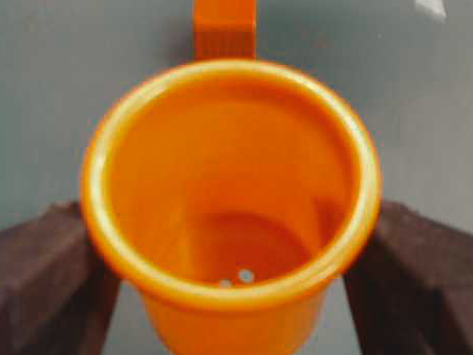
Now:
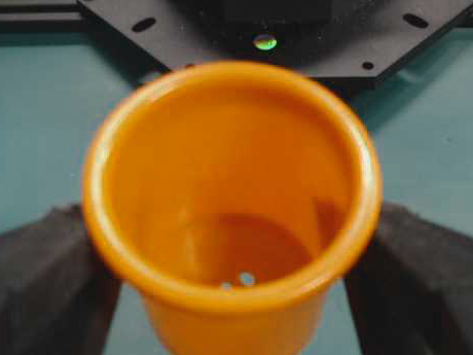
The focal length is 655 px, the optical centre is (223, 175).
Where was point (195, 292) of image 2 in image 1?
moved
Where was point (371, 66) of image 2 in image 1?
out of view
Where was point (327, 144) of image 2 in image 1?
moved
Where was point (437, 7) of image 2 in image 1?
out of view
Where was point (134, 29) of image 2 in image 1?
out of view
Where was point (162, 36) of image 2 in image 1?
out of view
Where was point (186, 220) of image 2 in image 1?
moved
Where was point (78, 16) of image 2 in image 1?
out of view
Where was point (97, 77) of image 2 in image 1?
out of view
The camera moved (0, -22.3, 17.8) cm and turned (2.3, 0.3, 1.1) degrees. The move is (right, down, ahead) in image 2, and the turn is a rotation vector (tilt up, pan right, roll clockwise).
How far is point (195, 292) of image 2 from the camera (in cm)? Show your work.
Match in image 1: it moved, so can't triangulate
Depth ≈ 10.5 cm
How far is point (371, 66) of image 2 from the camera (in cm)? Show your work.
Match in image 1: out of view, so can't triangulate
Depth ≈ 22.8 cm
